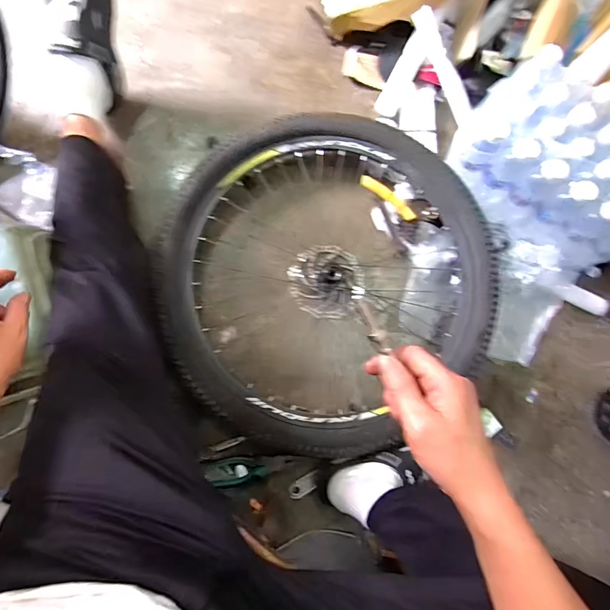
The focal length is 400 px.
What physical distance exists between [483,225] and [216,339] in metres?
0.56

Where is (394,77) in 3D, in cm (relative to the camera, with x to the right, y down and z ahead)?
(19.4, -49.3, 85.8)

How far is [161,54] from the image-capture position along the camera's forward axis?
84.8 centimetres

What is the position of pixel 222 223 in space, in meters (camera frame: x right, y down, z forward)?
(-0.168, -0.166, 0.806)

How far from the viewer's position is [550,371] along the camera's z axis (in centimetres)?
95.0

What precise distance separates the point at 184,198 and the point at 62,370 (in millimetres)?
386

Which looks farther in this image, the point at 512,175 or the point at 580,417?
the point at 580,417

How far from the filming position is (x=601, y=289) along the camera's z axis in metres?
0.95

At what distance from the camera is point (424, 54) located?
0.84 m

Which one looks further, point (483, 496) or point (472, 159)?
point (472, 159)

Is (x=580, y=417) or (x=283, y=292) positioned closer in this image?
(x=283, y=292)

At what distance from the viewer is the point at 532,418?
32.34 inches

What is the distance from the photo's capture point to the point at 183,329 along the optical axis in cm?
71.2

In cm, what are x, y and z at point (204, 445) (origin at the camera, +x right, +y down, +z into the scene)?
(-18.9, 26.6, 74.8)

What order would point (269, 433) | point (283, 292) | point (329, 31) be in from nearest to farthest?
point (269, 433)
point (283, 292)
point (329, 31)

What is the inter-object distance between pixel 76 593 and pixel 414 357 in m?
0.33

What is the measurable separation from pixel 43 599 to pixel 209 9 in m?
1.07

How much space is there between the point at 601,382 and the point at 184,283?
0.88m

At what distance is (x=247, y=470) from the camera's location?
74.6cm

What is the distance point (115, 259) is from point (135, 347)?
0.18 m

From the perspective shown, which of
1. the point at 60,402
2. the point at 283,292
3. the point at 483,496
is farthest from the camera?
the point at 283,292

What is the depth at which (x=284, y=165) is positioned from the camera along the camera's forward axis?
79.6cm

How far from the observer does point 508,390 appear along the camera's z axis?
2.753ft
